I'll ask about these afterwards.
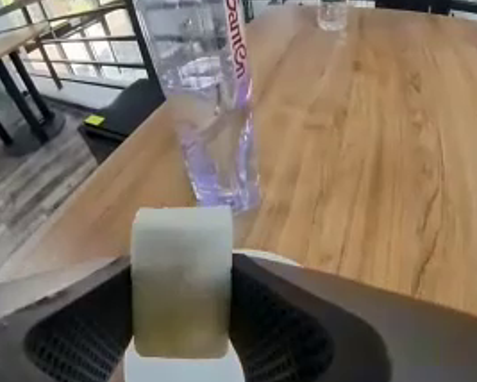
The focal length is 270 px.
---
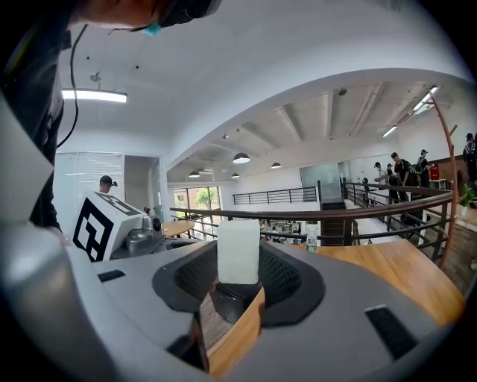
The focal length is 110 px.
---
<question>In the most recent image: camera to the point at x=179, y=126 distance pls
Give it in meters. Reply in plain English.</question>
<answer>Close to 2.243 meters.</answer>
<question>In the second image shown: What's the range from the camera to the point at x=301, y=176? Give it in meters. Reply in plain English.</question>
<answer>About 6.059 meters from the camera.</answer>
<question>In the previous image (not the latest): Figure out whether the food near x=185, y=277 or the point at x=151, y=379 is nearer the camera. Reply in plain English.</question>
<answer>I'd say the food near x=185, y=277.</answer>
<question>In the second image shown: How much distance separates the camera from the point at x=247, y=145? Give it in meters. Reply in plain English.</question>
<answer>5.235 meters.</answer>
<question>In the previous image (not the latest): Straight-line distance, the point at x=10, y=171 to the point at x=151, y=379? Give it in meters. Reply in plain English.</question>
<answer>Approximately 2.058 meters.</answer>
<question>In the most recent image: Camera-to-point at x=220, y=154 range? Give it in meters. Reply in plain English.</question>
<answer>Estimated at 5.918 meters.</answer>
